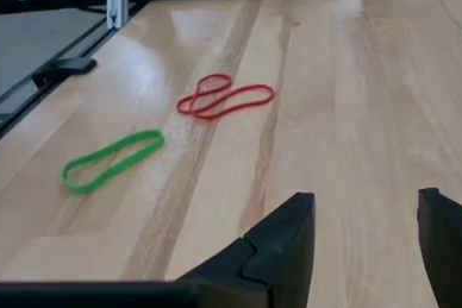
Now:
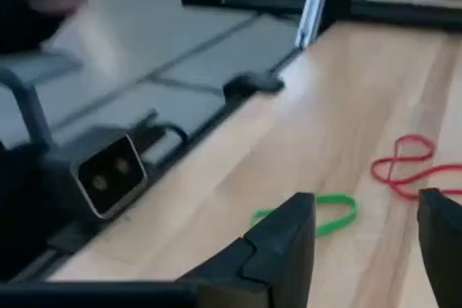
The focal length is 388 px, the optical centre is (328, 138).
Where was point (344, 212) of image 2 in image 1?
[151, 142]
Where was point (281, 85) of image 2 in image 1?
[94, 63]
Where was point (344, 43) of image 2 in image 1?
[156, 17]
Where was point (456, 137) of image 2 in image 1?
[251, 67]
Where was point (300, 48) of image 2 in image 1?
[113, 29]
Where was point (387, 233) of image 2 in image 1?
[189, 147]
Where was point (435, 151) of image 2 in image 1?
[232, 82]
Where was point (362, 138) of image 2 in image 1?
[171, 87]
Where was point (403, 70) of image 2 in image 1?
[211, 28]
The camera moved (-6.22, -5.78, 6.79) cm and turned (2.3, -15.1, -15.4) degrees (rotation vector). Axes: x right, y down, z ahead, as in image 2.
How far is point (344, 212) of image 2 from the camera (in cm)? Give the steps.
Same point in image 1: (151, 142)
Lens distortion: small
With the camera's turn undone = (151, 142) rotated by (-2.3, 15.1, 15.4) degrees = (265, 126)
Disparity in y = 126 - 212 = -86 px
Pixels from centre = 126 - 138 = -12 px
Depth = (focal length * move down - pixels from centre * move ahead) / disparity = (388 * (-5.78) - (-12) * 6.79) / (-86) = (-2242.64 - (-81.48)) / (-86) = -2161.16 / (-86) = 25.1 cm
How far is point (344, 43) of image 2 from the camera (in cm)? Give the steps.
Same point in image 1: (156, 17)
Lens distortion: small
With the camera's turn undone = (156, 17) rotated by (-2.3, 15.1, 15.4) degrees = (300, 16)
Disparity in x = 300 - 344 = -44 px
Pixels from centre = 300 - 328 = -28 px
Depth = (focal length * move right - pixels from centre * move ahead) / disparity = (388 * (-6.22) - (-28) * 6.79) / (-44) = (-2413.36 - (-190.12)) / (-44) = -2223.24 / (-44) = 50.5 cm
